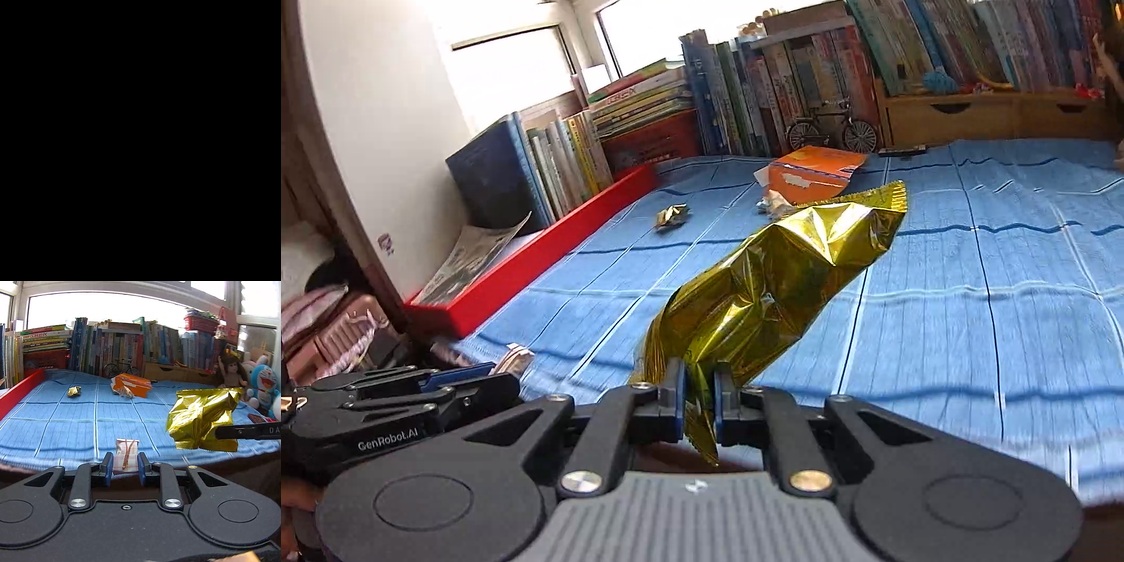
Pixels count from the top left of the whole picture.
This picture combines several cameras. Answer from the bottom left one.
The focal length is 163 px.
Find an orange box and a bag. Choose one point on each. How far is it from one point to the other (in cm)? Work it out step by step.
Orange box: at (134, 384), depth: about 56.0 cm
Bag: at (201, 419), depth: about 21.9 cm
Difference in the image plane: about 14.3 cm
Depth difference = 56.0 - 21.9 = 34.1 cm
Straight-line distance = sqrt(difference in the image plane^2 + depth difference^2) = sqrt(14.3^2 + 34.1^2) = 37.0 cm
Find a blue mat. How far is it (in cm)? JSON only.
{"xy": [67, 415], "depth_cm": 38.0}
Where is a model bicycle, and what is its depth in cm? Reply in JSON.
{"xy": [122, 369], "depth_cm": 77.8}
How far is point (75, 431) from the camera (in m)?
0.323
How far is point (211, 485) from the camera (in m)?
0.076
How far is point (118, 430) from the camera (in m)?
0.344
